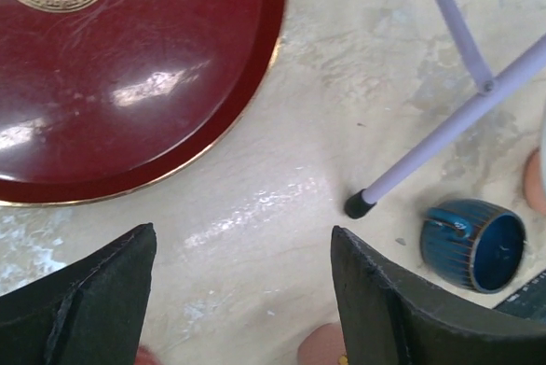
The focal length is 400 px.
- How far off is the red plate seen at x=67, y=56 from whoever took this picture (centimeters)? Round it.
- Maybe 25 cm.
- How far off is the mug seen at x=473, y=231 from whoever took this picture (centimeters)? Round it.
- Maybe 35 cm.
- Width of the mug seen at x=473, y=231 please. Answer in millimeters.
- Approximately 96 mm.
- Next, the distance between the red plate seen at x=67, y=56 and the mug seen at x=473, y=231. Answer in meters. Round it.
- Estimated: 0.34 m.
